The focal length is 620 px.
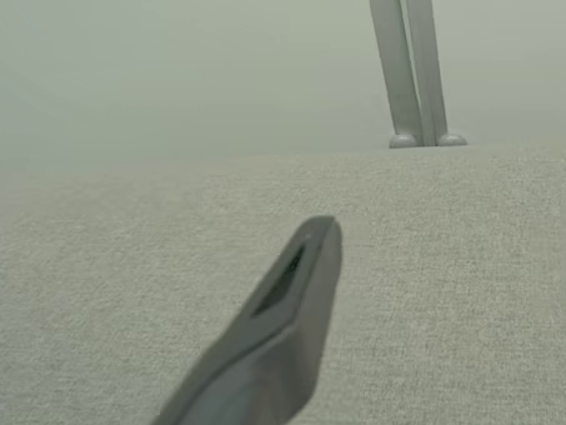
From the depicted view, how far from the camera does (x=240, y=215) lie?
1.548 feet

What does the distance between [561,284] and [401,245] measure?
0.104 meters

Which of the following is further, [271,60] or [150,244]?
[271,60]

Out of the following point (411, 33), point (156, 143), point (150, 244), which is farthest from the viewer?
point (156, 143)

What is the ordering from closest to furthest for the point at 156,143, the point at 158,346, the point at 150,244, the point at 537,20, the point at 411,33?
the point at 158,346 < the point at 150,244 < the point at 537,20 < the point at 411,33 < the point at 156,143

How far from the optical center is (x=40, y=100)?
1011 mm

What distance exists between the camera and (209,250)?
1.442 ft

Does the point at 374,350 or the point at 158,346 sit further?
the point at 158,346

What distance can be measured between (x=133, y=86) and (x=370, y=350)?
714 mm

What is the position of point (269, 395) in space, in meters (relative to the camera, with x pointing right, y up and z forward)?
(-0.001, -0.023, 0.082)

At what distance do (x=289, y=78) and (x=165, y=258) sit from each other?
458mm

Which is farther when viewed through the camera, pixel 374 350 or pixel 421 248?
pixel 421 248

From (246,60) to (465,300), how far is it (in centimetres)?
59.9

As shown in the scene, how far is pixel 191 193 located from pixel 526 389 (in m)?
0.327

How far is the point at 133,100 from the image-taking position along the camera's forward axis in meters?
0.952

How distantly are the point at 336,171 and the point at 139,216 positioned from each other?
0.498ft

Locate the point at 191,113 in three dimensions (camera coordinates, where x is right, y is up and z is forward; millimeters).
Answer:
(-122, 142, 930)

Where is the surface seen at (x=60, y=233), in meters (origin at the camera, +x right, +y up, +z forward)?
(-0.160, -0.015, 0.518)

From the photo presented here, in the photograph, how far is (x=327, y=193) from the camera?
46.8 cm

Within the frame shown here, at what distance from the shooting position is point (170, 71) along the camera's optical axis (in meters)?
0.903

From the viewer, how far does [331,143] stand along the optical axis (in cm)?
87.4

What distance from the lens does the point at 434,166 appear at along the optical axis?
0.467 m

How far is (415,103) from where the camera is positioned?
0.795m
